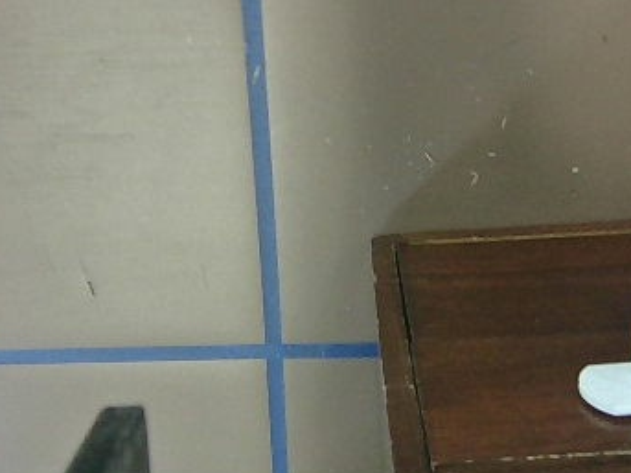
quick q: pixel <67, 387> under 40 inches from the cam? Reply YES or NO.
YES
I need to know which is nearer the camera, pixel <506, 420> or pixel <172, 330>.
pixel <506, 420>
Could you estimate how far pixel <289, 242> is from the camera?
18.7 inches
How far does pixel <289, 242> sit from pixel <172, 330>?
3.5 inches
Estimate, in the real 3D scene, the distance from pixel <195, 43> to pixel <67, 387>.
8.8 inches
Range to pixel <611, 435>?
11.8 inches
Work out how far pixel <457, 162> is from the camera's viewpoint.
17.8 inches
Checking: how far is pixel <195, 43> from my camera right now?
17.0 inches
